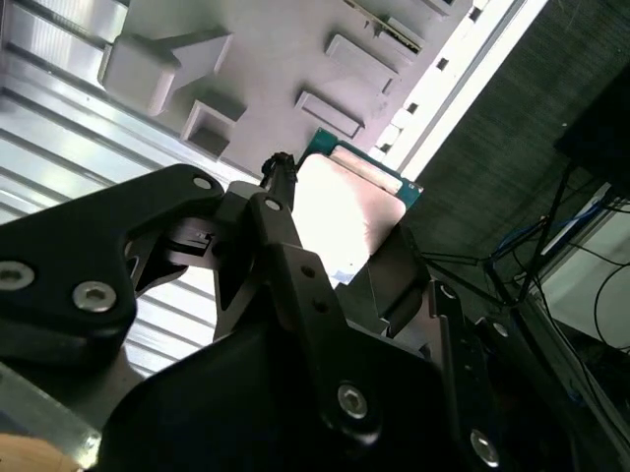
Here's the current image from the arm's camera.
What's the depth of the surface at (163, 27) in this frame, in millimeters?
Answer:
~296mm
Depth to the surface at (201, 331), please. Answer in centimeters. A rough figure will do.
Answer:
~46cm
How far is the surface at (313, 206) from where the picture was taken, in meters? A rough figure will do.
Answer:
~0.15m
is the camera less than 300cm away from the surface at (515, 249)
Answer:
yes
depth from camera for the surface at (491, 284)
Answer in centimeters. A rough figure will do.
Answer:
~124cm
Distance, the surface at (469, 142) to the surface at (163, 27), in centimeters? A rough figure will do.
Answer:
~105cm
